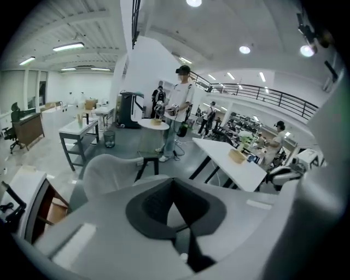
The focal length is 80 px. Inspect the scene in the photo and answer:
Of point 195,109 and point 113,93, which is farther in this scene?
point 195,109

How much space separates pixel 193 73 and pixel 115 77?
5.204 meters

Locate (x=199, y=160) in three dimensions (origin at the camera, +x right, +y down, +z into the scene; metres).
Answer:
(0.648, 0.510, 1.887)

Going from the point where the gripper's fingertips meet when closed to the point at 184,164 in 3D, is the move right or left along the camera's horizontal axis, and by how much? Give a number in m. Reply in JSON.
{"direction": "right", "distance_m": 0.228}

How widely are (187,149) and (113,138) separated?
1.767m

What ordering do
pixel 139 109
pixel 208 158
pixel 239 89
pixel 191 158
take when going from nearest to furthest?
pixel 208 158 → pixel 191 158 → pixel 139 109 → pixel 239 89

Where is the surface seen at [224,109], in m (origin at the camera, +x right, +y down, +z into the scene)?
(3.401, -1.932, 4.684)

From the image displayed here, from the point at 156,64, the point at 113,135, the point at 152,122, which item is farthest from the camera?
the point at 156,64

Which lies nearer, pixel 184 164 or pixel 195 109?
pixel 184 164

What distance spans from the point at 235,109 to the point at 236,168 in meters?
5.281

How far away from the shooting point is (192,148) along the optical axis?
233.8 centimetres

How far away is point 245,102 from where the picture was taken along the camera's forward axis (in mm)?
3499

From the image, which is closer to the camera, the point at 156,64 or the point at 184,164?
the point at 184,164

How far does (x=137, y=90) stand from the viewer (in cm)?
284.8

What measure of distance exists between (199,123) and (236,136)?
2.334 meters

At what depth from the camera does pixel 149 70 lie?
267.3cm

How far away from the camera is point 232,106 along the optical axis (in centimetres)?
427.8

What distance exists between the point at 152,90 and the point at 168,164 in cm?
305.7

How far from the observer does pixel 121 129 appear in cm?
218.3

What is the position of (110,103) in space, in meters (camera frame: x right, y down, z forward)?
(-1.953, -1.099, 2.103)

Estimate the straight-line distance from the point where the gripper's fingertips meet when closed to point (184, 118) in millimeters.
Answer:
1308

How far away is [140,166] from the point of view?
0.565m

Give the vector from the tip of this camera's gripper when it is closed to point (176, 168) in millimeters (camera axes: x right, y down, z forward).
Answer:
(67, 481, 1333)

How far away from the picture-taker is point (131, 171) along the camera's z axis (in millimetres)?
503

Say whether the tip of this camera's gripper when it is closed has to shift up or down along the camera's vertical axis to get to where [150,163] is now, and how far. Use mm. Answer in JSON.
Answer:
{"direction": "down", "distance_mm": 373}

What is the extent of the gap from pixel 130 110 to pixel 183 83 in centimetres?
167.4

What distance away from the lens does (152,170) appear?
1.231 m
